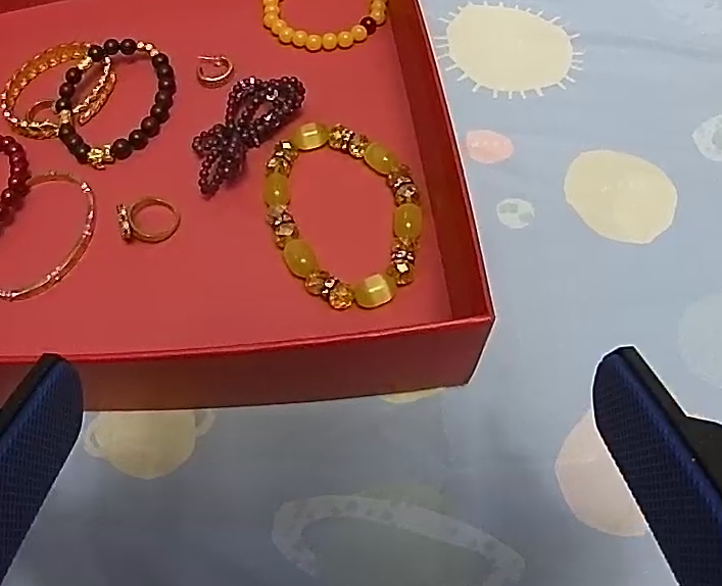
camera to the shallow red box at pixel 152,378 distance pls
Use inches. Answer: ~6.7 in.
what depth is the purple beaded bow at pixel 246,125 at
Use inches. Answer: ~9.6 in.
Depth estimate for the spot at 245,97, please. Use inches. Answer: ~9.8 in.
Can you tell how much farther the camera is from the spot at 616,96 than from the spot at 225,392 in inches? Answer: ~2.8 in.
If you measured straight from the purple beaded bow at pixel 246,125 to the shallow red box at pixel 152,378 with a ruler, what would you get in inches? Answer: ~4.7 in.
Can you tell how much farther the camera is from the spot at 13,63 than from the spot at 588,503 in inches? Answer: ~3.8 in.
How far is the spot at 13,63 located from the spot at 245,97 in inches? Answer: ~5.7 in.
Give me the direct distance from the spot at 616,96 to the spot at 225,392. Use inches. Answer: ~8.1 in.
